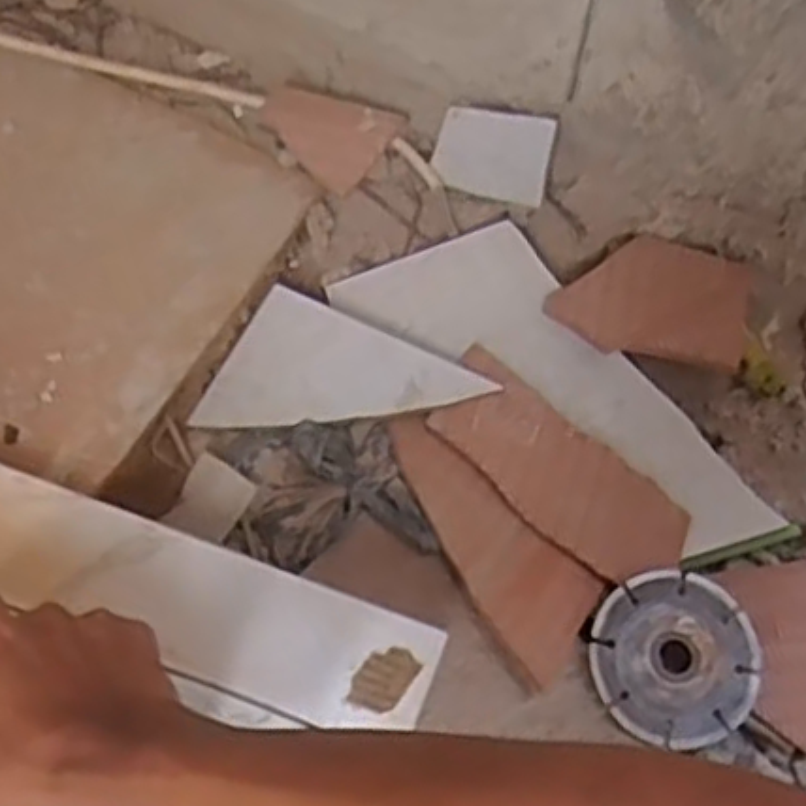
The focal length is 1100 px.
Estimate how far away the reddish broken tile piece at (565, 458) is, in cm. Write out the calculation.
Edge pixels: (464, 402), (675, 566)
Actual size ≈ 16.5 cm
Size in the image = √((675 - 464)² + (566 - 402)²) = 267 px
Distance from the camera = focal length · actual size / size in the image = 1100 · 16.5 / 267 = 68.0 cm
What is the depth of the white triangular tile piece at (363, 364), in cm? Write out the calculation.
Edge pixels: (189, 415), (500, 389)
Actual size ≈ 19.9 cm
Size in the image = √((500 - 189)² + (415 - 389)²) = 312 px
Distance from the camera = focal length · actual size / size in the image = 1100 · 19.9 / 312 = 70.2 cm
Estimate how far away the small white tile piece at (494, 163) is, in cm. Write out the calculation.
Edge pixels: (436, 142), (549, 164)
Actual size ≈ 7.7 cm
Size in the image = √((549 - 436)² + (164 - 142)²) = 115 px
Distance from the camera = focal length · actual size / size in the image = 1100 · 7.7 / 115 = 73.7 cm
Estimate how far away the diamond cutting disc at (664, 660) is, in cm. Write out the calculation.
Edge pixels: (674, 568), (674, 750)
Actual size ≈ 10.4 cm
Size in the image = 750 - 568 = 182 px
Distance from the camera = focal length · actual size / size in the image = 1100 · 10.4 / 182 = 62.9 cm
